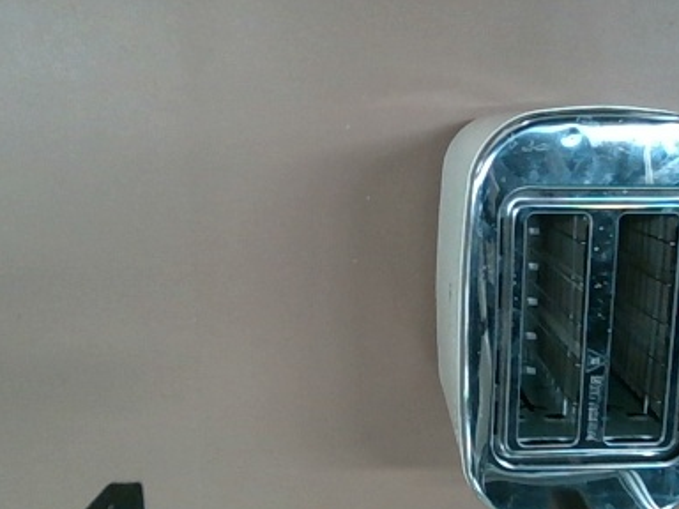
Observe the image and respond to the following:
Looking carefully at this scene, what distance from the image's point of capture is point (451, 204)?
45.7 cm

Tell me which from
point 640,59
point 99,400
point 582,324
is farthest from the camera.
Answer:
point 99,400

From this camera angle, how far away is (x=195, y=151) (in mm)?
550

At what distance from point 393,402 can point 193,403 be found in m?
0.169

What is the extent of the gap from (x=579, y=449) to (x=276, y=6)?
0.383m

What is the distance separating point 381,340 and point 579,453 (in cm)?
21.2

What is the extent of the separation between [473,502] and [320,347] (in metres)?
0.196

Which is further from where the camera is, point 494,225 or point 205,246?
point 205,246

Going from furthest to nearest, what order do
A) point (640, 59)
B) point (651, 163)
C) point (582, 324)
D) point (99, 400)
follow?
point (99, 400), point (640, 59), point (582, 324), point (651, 163)

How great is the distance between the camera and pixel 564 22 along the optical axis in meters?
0.518

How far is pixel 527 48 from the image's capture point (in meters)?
0.523

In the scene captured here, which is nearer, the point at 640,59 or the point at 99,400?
the point at 640,59

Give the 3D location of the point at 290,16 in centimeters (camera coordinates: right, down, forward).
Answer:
(-3.6, -18.2, 52.7)

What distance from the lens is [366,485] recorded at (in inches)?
23.55

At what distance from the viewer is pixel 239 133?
1.790ft

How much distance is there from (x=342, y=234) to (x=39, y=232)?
0.795 feet

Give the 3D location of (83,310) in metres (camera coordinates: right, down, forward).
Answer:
(-0.208, 0.046, 0.579)

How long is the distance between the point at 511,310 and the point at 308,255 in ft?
0.718

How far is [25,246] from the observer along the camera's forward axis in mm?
571

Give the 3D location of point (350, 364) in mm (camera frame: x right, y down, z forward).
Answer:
(11, 93, 578)

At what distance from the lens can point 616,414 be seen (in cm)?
40.5

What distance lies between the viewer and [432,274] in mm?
561

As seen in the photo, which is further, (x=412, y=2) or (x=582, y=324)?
(x=412, y=2)
